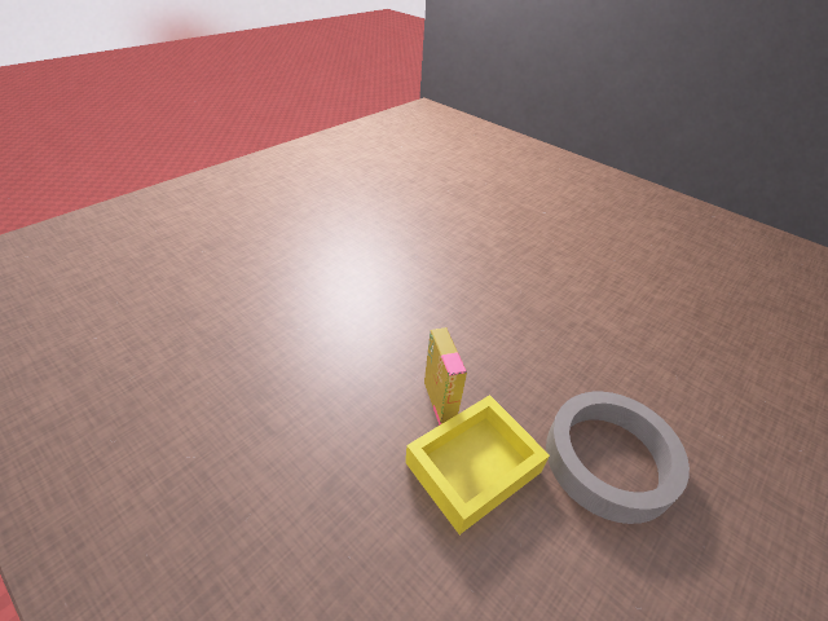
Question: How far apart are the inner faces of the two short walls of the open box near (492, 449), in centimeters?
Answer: 6.8 cm.

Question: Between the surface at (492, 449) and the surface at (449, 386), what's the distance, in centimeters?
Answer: 6.5 cm.

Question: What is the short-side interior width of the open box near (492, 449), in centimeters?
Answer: 5.0 cm.

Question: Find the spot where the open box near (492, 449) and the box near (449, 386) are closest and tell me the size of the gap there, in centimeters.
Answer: 0.4 cm.

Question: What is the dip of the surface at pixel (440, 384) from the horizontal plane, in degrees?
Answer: 90 degrees.

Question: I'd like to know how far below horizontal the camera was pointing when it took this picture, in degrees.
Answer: 43 degrees.

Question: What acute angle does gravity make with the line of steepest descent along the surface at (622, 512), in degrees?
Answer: 1 degree.

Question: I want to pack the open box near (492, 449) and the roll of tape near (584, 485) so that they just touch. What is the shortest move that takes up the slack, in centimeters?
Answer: 0.8 cm.

